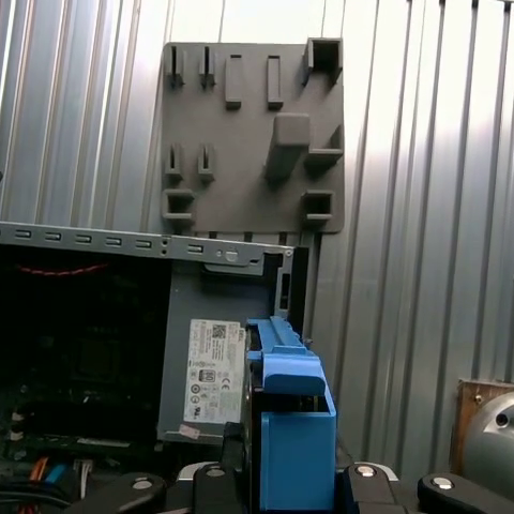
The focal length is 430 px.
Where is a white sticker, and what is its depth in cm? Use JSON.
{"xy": [217, 342], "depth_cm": 32.1}
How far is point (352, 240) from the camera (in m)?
0.487
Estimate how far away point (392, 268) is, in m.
0.487
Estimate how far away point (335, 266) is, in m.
0.485
